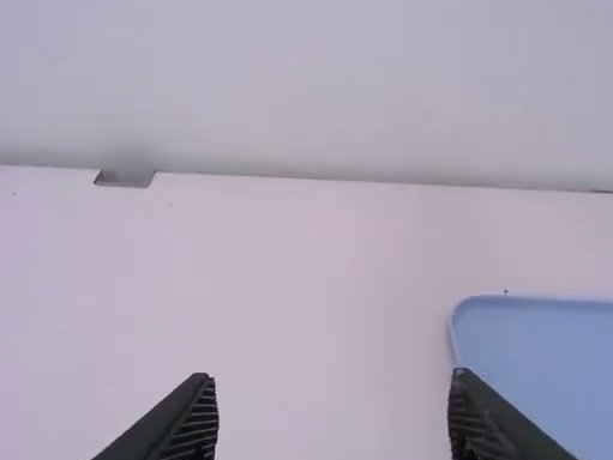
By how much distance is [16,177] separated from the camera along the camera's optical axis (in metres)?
0.558

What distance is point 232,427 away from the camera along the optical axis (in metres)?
0.340

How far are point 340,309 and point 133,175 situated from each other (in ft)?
1.074

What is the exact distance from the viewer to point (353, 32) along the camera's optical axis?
1.503 ft

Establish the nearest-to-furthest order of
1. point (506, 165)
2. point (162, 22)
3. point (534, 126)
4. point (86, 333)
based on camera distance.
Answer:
point (86, 333)
point (162, 22)
point (534, 126)
point (506, 165)

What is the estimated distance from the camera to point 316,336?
39.7cm

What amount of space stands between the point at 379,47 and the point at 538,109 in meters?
0.187

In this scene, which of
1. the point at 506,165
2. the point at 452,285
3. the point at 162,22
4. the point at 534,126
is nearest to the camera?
the point at 452,285

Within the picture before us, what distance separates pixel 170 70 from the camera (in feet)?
1.644

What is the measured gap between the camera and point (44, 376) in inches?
14.53

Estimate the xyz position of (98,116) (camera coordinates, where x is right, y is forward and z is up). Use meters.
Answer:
(-0.238, 0.548, 0.130)

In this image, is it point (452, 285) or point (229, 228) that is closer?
point (452, 285)

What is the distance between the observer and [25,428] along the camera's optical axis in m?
0.339

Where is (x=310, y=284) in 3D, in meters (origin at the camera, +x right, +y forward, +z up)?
(0.004, 0.440, -0.051)

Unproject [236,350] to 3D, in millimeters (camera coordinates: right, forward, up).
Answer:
(-56, 387, -98)

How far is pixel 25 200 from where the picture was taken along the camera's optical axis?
0.526 meters

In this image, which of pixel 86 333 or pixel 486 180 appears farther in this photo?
pixel 486 180

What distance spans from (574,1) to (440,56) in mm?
127

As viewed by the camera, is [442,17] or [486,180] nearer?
[442,17]

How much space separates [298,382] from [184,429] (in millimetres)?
290

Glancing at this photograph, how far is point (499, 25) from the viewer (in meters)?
0.440

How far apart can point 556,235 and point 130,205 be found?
1.517ft

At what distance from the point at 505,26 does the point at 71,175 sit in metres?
0.501
